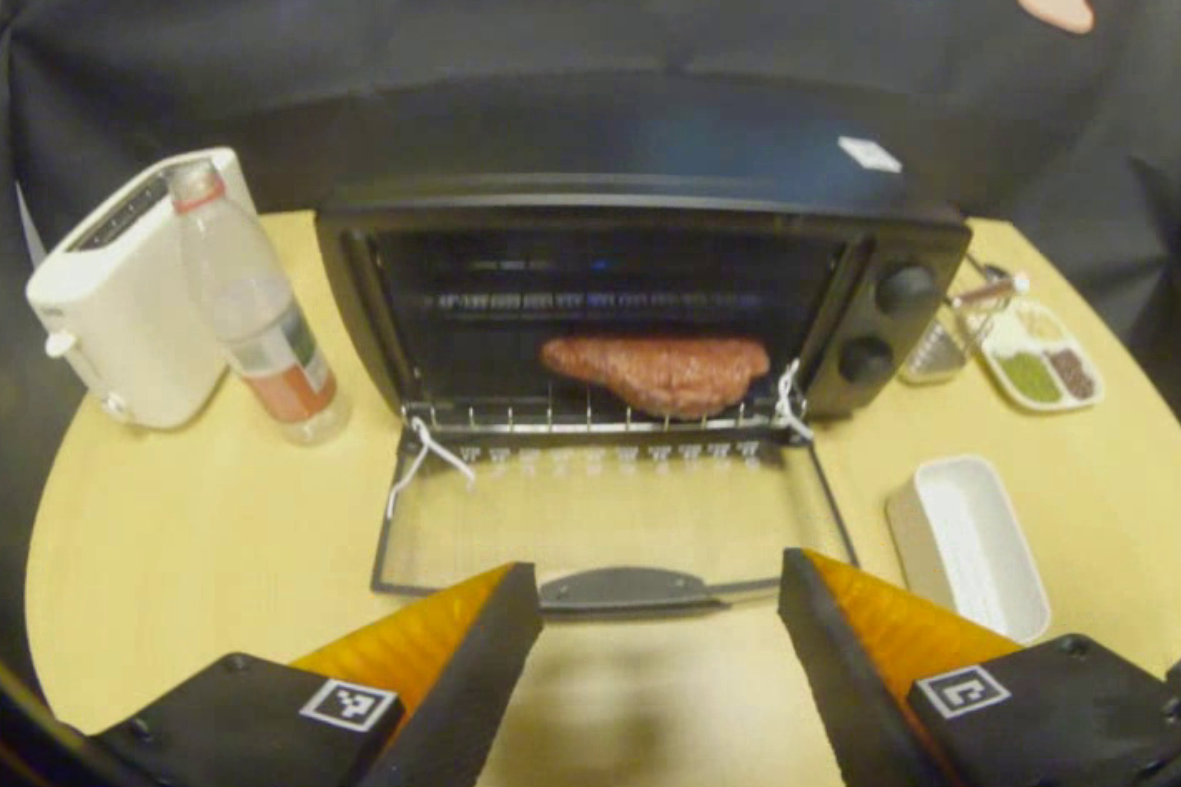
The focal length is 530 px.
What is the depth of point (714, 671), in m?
0.23
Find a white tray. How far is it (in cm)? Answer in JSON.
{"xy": [970, 544], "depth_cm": 29.3}
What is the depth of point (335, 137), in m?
0.49
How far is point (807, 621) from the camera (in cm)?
11.1
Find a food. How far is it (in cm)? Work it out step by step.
Position in the image: (661, 370)
Opposite edges: (562, 376), (758, 379)
Span in pixels = √((758 − 562)² + (379 − 376)²) = 196 px
Actual span ≈ 11.3 cm
Depth = focal length × actual span / span in pixels = 530 × 11.3 / 196 = 30.6 cm
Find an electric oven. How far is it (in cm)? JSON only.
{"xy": [641, 295], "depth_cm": 27.6}
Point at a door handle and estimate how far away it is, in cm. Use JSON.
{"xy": [627, 589], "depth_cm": 25.3}
